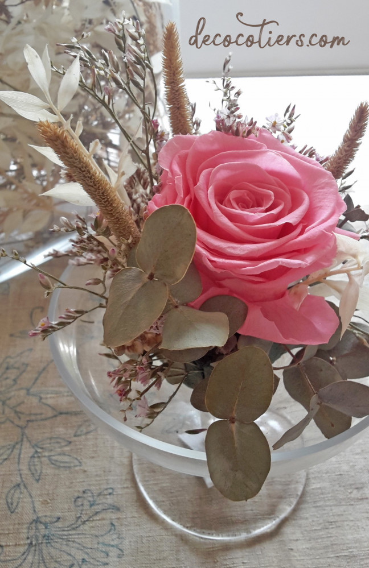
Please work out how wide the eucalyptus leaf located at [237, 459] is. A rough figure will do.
20mm wide.
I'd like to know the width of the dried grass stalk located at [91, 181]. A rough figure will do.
Around 7mm, I'd say.
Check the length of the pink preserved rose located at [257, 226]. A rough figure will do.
I make the pink preserved rose located at [257, 226] about 74mm.
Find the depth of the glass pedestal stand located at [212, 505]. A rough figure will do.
It's 322mm away.
